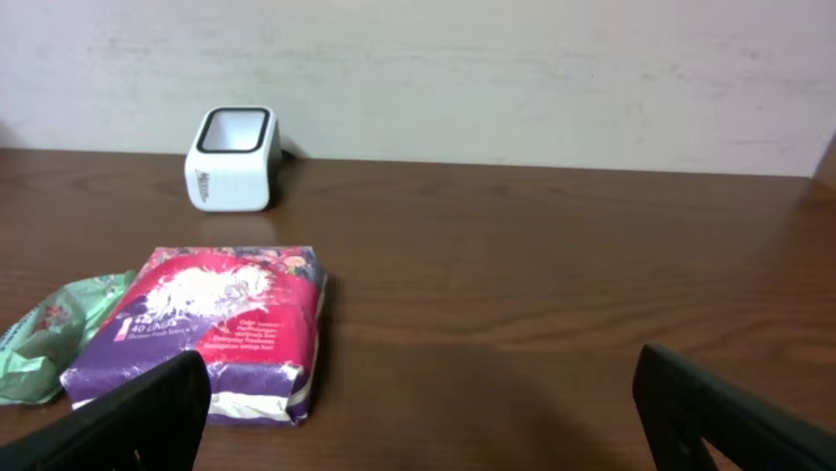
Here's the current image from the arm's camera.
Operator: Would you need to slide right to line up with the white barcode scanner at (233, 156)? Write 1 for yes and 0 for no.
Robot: 0
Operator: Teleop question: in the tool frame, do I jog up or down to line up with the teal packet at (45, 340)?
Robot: Down.
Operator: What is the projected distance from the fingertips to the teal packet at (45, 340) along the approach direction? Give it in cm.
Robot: Approximately 13.0 cm.
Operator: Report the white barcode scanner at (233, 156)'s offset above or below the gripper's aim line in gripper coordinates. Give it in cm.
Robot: 4.1 cm down.
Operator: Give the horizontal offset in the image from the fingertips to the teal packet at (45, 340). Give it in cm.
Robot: 22.4 cm left.
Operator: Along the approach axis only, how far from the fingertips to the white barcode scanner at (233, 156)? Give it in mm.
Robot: Approximately 371 mm.
